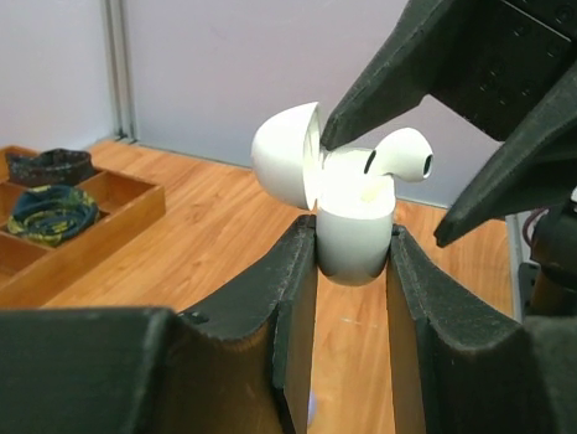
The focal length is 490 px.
Seen from the camera, the white earbud seen at (403, 154) lies at a depth of 137 mm.
The breadth of the white earbud seen at (403, 154) is about 16 mm.
